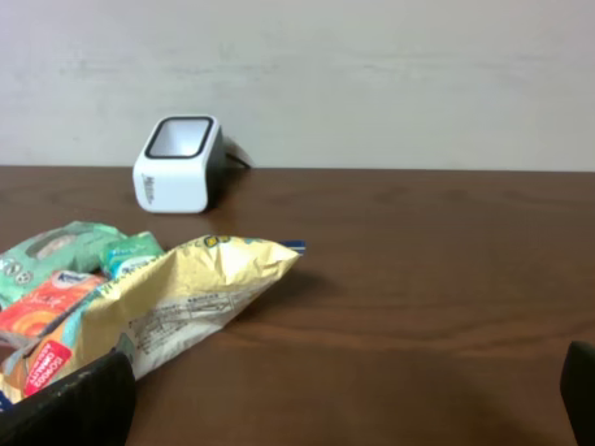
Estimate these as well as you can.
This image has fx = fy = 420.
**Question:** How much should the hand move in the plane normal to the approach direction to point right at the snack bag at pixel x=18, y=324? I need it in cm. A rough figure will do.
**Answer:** Aligning the claw with the snack bag at pixel x=18, y=324 in the tool frame takes 24 cm left and 12 cm down.

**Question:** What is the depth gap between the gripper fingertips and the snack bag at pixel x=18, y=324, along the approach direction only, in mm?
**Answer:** 184 mm.

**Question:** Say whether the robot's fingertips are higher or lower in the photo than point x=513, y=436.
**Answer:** The robot's fingertips are higher in the photo.

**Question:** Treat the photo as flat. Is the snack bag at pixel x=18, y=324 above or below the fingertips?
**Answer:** In the photo, the snack bag at pixel x=18, y=324 is above the fingertips.

